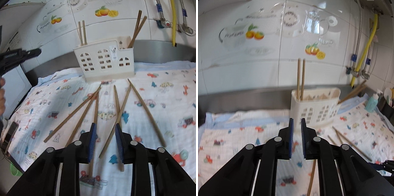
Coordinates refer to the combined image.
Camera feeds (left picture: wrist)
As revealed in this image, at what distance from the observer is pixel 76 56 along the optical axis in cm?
28.8

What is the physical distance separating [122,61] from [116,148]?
25.1cm

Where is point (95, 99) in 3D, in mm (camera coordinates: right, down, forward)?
(-9, 4, 271)

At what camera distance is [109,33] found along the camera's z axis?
1.128 ft

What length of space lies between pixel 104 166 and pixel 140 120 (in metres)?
0.121

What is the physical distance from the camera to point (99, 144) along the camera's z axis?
168mm

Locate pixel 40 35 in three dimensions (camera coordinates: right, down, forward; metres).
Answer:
(-0.333, -0.355, 0.364)

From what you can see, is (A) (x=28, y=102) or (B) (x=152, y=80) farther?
(A) (x=28, y=102)

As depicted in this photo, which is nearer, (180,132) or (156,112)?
(180,132)

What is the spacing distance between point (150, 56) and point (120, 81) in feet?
0.717

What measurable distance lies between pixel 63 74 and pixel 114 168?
1.538 ft

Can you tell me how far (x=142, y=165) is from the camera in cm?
4.7

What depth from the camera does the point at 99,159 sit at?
0.144 meters

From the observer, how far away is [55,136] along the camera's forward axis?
0.678 feet

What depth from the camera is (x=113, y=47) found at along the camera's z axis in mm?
246

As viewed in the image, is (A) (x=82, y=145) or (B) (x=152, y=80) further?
(B) (x=152, y=80)

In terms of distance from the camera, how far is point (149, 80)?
27.6 cm
